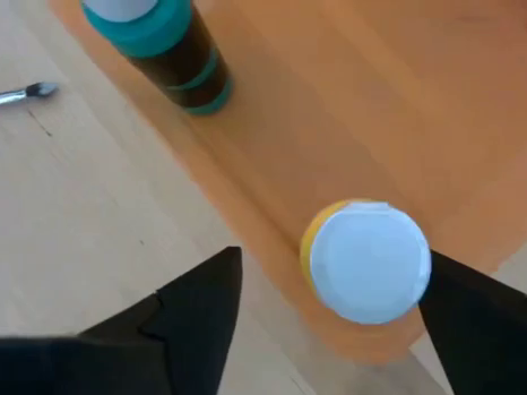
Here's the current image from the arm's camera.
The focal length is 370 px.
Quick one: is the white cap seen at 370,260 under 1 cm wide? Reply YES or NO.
NO

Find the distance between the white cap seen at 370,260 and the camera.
7.9 cm

